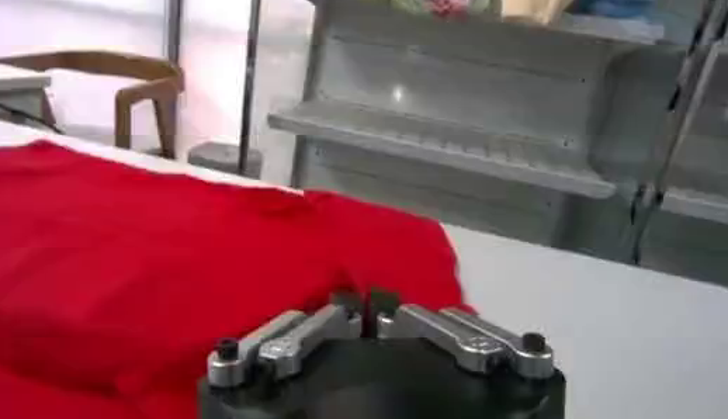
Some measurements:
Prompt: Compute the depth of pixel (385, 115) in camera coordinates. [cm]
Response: roughly 149.4 centimeters

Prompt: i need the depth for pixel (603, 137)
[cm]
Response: roughly 138.3 centimeters

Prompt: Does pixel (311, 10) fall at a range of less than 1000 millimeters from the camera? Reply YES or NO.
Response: NO

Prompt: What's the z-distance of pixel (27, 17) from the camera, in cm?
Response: roughly 205.9 centimeters

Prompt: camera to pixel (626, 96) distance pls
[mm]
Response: roughly 1322 millimeters

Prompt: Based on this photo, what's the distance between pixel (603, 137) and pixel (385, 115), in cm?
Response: roughly 65.5 centimeters

